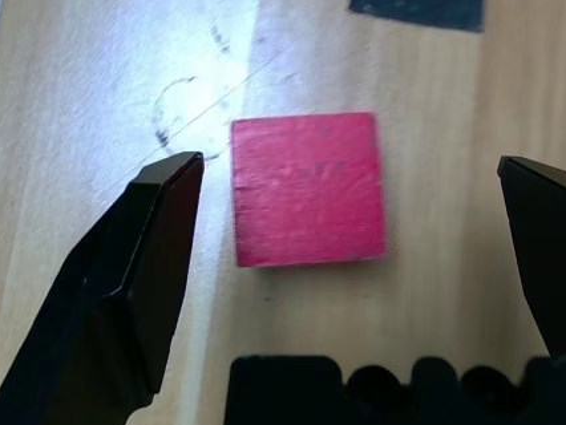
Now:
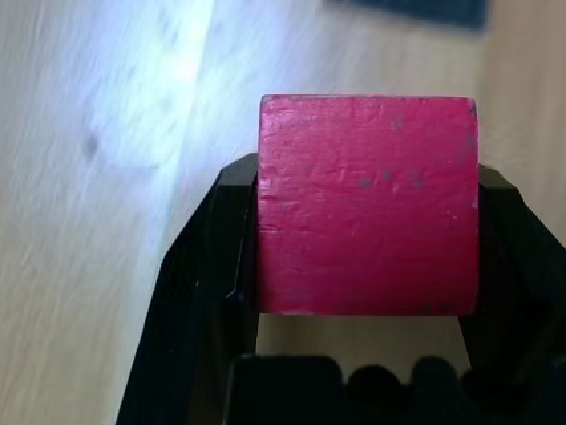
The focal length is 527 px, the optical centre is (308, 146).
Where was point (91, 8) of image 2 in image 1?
[154, 27]
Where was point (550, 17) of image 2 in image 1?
[535, 15]
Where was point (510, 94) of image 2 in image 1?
[506, 80]
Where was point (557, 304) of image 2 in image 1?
on the gripper
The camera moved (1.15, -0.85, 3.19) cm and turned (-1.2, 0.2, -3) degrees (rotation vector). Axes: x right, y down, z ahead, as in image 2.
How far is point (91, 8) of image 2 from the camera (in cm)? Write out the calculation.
Match in image 1: (154, 27)
Lens distortion: small
Corrected for the turn = (154, 27) rotated by (1.2, -0.2, 3) degrees = (158, 7)
Shift in x = 158 − 91 = 67 px
Pixels from centre = 158 − 308 = -150 px
Depth = (focal length × move right − pixels from centre × move ahead) ÷ shift = (527 × 1.15 − (-150) × 3.19) ÷ 67 = (606.05 − (-478.5)) ÷ 67 = 1084.55 ÷ 67 = 16.2 cm
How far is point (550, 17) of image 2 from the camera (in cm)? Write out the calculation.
Match in image 1: (535, 15)
Lens distortion: small
Corrected for the turn = (535, 15) rotated by (1.2, -0.2, 3) degrees = (541, 16)
Shift in x = 541 − 550 = -9 px, too small to triangulate
Depth by eye ≈ 15.9 cm
